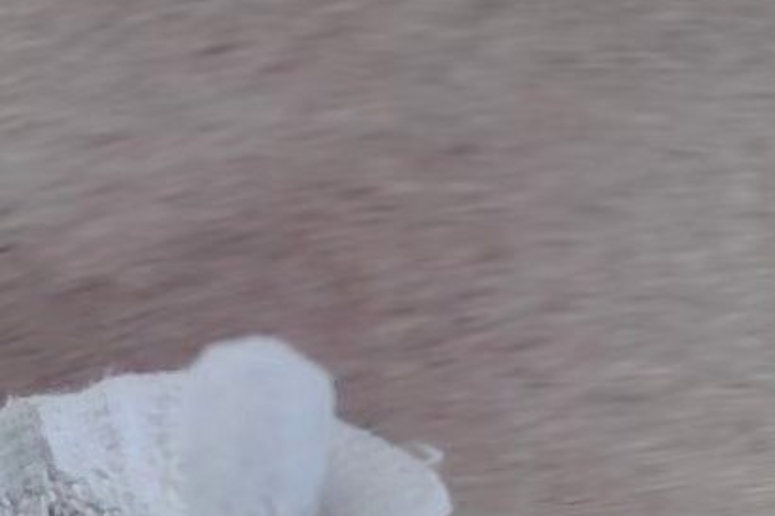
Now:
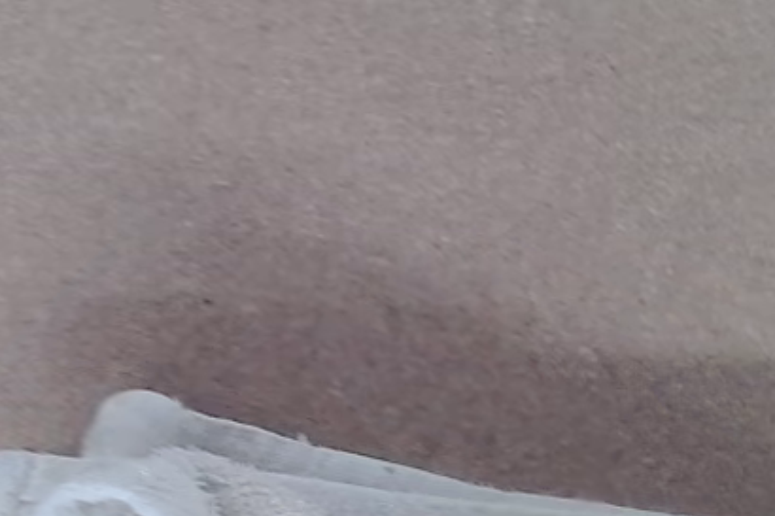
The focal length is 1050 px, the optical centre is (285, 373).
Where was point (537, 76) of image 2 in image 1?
out of view
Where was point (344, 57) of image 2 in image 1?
out of view
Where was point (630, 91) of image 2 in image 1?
out of view
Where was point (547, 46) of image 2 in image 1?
out of view
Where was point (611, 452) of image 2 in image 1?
out of view
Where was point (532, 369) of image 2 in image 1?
out of view
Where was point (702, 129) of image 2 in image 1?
out of view
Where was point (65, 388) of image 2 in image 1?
out of view
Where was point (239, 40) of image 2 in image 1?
out of view
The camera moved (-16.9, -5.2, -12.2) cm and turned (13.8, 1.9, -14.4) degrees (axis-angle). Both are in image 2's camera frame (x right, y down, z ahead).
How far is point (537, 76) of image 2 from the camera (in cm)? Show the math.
In image 1: out of view, so can't triangulate
Depth by eye ≈ 23.0 cm
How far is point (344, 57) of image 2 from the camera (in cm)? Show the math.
In image 1: out of view, so can't triangulate
Depth by eye ≈ 23.3 cm
